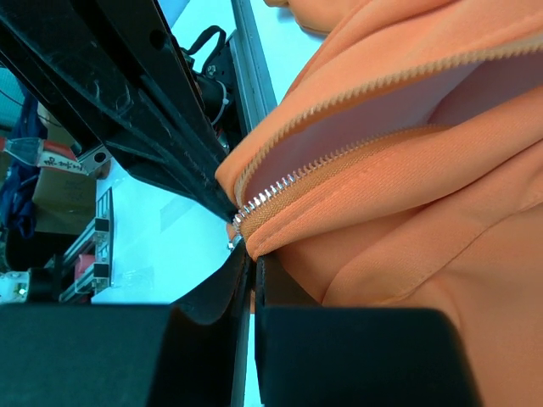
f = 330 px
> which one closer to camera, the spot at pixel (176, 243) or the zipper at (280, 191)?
The zipper at (280, 191).
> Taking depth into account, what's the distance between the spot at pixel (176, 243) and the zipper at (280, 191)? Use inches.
17.2 inches.
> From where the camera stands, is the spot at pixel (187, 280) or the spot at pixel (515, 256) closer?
The spot at pixel (515, 256).
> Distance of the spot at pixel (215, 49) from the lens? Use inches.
20.0 inches.
